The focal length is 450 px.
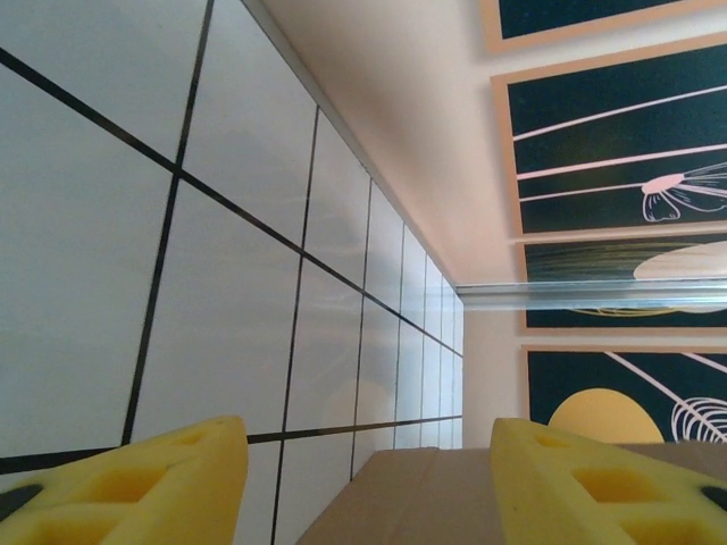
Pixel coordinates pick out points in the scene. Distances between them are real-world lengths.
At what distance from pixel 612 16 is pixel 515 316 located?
0.649 metres

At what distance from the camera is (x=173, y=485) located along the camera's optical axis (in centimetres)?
6.4

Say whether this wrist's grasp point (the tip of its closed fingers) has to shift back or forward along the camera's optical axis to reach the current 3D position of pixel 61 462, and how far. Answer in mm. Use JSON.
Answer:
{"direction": "forward", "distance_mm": 31}

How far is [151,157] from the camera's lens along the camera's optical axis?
0.517ft

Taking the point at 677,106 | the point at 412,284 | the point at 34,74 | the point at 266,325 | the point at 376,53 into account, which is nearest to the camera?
the point at 34,74

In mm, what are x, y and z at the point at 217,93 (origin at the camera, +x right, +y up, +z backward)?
(-62, 78, -193)

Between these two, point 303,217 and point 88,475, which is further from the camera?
point 303,217

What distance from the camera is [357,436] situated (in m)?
0.325

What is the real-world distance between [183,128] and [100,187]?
4.7 cm

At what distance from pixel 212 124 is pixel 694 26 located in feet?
0.917

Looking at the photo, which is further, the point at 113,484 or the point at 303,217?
the point at 303,217

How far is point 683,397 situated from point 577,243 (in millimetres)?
354

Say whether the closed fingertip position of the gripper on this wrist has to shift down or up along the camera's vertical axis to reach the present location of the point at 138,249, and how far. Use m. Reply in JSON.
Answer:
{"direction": "up", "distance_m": 0.043}

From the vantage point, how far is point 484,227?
57.1 centimetres

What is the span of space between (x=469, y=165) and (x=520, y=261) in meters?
0.321

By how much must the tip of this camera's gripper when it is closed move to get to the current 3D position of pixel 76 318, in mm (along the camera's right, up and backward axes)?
(-84, 22, -36)

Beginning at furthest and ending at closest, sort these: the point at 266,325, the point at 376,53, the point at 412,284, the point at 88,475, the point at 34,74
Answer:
the point at 412,284 > the point at 376,53 > the point at 266,325 > the point at 34,74 > the point at 88,475

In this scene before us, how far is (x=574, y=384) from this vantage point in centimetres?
78.4

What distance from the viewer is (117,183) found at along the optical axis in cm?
14.4

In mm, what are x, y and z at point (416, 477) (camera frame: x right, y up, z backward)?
(38, -140, -310)

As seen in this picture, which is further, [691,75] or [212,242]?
[691,75]

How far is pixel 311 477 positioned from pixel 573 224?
1.470ft

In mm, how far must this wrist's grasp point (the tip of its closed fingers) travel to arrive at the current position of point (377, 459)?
274

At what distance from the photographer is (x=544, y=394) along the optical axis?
79.5 cm

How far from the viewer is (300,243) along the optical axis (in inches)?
10.08

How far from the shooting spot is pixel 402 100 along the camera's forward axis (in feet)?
1.102

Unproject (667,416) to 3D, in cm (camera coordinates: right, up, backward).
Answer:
(49.9, -23.0, -72.6)
